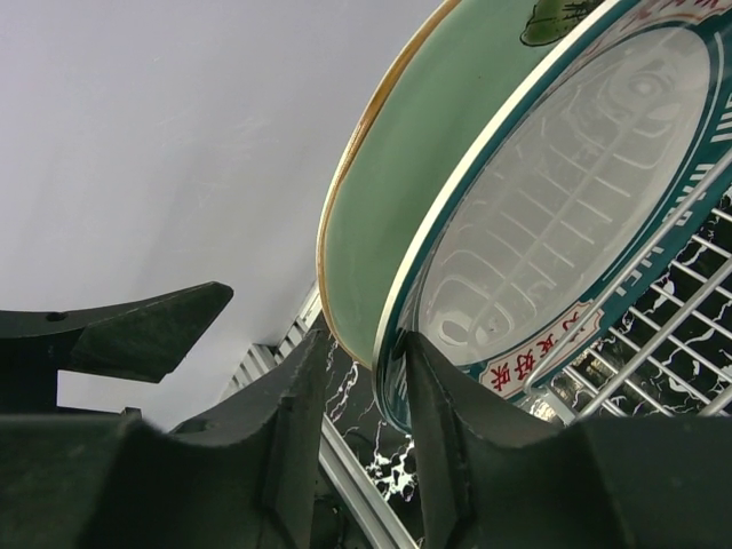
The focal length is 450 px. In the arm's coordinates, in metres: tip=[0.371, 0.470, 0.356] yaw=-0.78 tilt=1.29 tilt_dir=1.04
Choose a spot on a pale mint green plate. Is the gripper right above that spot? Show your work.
Pale mint green plate: at (469, 56)
Spot straight below the gripper: (501, 366)
Error right in the image ≈ 0.056 m, ignoring height (the point only appears left of the landing spot because of the viewpoint)
Error up in the image ≈ 0.068 m
Image right, in the arm's axes = (cos(yaw), sin(yaw)) = (cos(-0.78), sin(-0.78)) = (0.711, -0.703)
Image up, in the arm's axes = (-sin(yaw), cos(yaw)) = (0.703, 0.711)
Move = error right × image right + error up × image up = 0.056 × (0.711, -0.703) + 0.068 × (0.703, 0.711) = (0.088, 0.009) m
Goal = tip + move = (0.371, 0.470) + (0.088, 0.009) = (0.459, 0.479) m
Length of the move = √(0.088² + 0.009²) = 0.088 m
Lined up (within 0.02 m)? 0.088 ≥ 0.02, so no
